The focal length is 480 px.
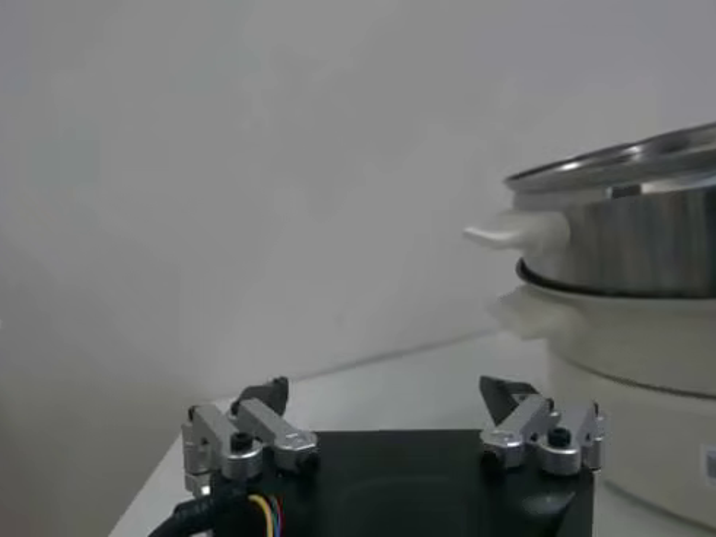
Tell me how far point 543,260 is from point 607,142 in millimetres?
436

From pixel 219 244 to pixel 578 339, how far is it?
0.49m

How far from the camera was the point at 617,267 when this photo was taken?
0.854 ft

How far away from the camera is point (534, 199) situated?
0.30m

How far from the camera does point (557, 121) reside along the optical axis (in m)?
0.64

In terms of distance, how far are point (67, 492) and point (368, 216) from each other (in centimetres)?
61.5

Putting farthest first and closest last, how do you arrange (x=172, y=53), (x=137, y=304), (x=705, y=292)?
(x=137, y=304)
(x=172, y=53)
(x=705, y=292)

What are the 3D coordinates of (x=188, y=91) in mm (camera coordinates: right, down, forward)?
(-219, -229, 624)

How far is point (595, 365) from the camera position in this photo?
29.3 centimetres

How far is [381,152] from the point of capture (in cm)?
64.3

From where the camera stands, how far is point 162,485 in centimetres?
49.5

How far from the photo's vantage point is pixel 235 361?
2.254ft

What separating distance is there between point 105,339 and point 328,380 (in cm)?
32.3

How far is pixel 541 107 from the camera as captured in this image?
638mm

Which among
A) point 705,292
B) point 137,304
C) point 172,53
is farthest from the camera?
point 137,304

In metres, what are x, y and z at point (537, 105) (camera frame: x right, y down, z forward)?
(0.237, -0.215, 0.638)

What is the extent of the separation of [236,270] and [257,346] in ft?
0.37

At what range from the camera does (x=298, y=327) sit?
680 millimetres

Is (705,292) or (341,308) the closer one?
(705,292)

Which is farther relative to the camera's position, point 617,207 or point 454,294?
point 454,294

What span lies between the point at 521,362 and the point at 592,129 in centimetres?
33.2

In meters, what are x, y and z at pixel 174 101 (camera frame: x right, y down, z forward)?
(-0.239, -0.217, 0.625)

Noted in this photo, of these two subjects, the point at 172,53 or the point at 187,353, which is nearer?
the point at 172,53
